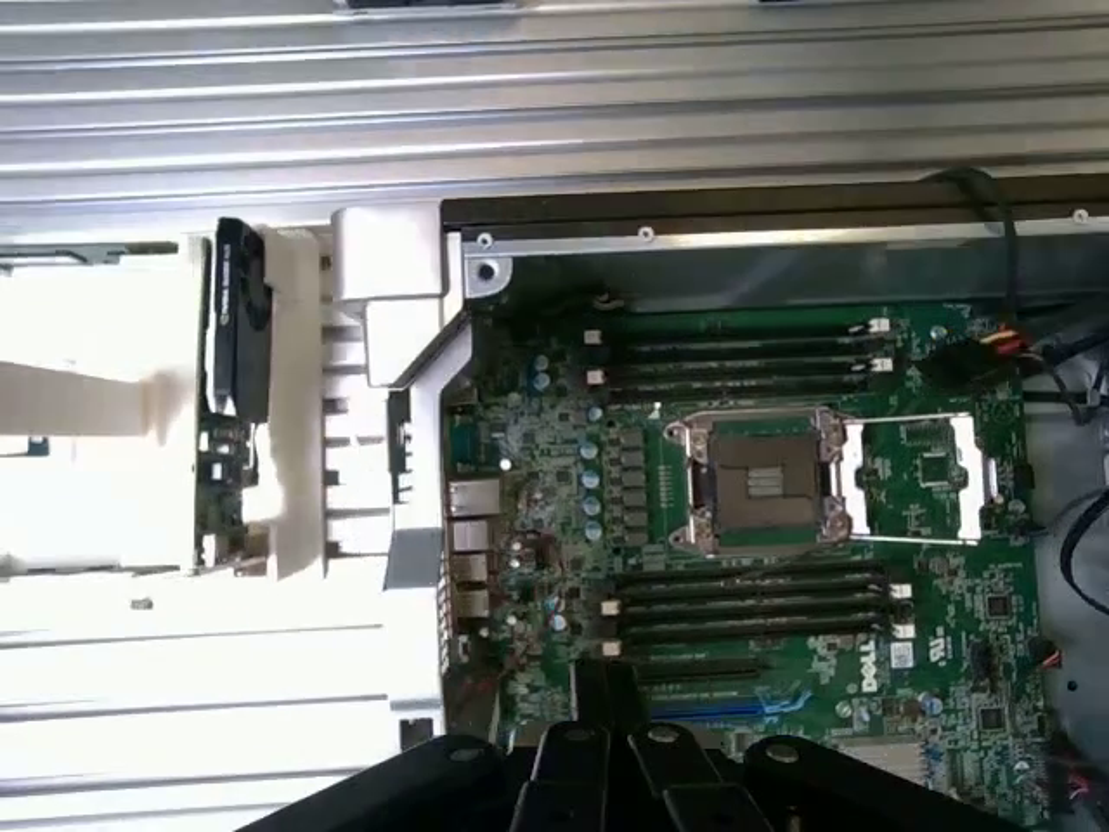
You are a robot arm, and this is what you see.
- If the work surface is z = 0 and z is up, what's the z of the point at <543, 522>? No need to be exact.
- 15 millimetres
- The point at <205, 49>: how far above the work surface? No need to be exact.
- 0 millimetres
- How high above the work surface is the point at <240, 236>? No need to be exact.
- 72 millimetres
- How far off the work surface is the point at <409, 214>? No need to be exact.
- 170 millimetres
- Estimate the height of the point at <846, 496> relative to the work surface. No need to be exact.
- 22 millimetres
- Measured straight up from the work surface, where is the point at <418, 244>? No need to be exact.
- 170 millimetres
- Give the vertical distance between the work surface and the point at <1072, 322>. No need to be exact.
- 22 millimetres
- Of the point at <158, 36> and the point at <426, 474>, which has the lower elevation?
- the point at <158, 36>
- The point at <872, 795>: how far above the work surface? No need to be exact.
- 287 millimetres
